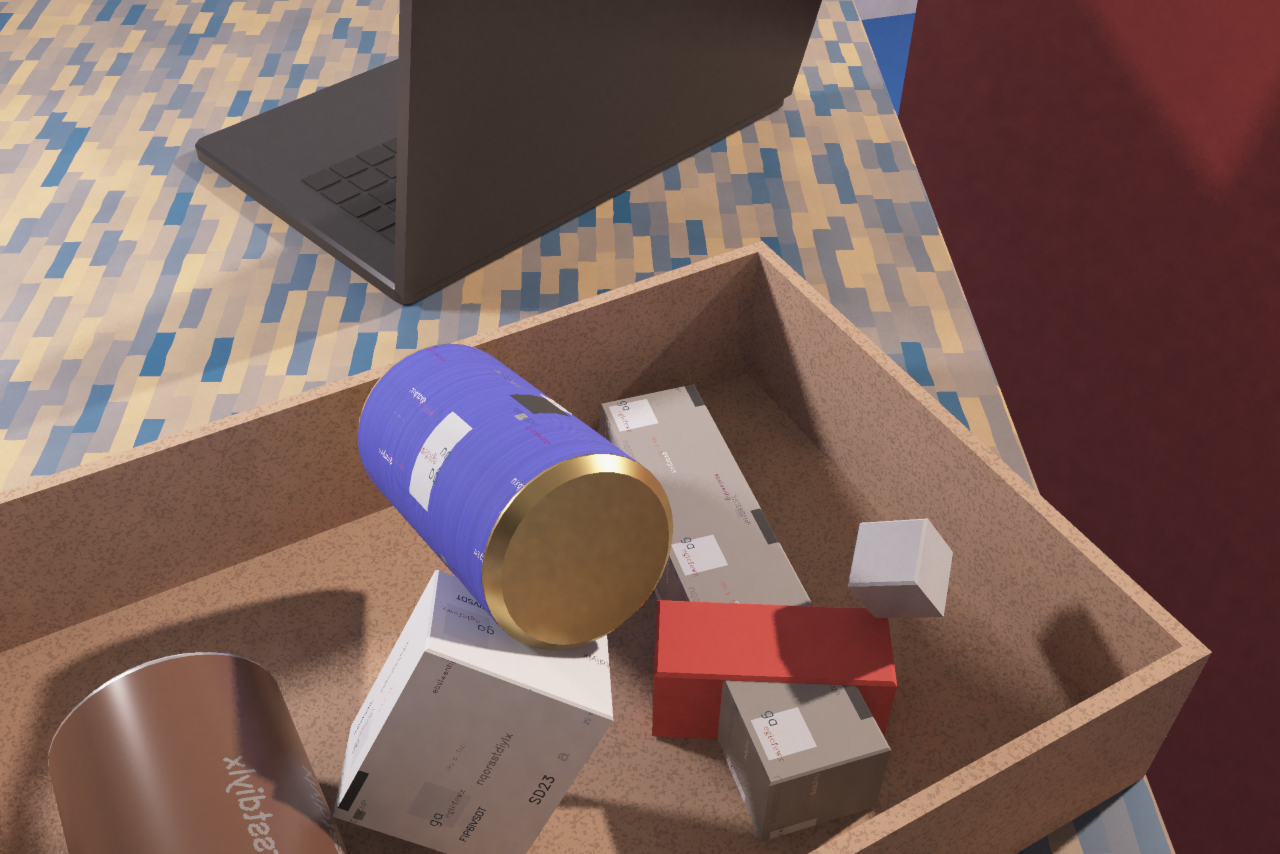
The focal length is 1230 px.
### how far between the can at (516, 495) and the spot at pixel (527, 354)
[millimetres]
approx. 168 millimetres

### Which is closer: the block at (762, 655), the can at (516, 495)?
the can

### Find the distance between the spot at pixel (665, 446) and the camera. [millimetres]
approx. 507 millimetres

### Tell me the distance between the camera and the box at (738, 558). [millimetres]
approx. 463 millimetres

### I'd like the distance from the camera to the spot at pixel (527, 354). [millimetres]
approx. 517 millimetres

### How much distance lies between the box at (738, 558) and the block at (762, 655), point to point (millimetres)?
approx. 46 millimetres

### Of the spot at pixel (894, 585) and the spot at pixel (550, 90), which lies nearer to the camera?
the spot at pixel (894, 585)

### Give me the range from the camera to the spot at pixel (11, 729). [millimetres]
approx. 450 millimetres

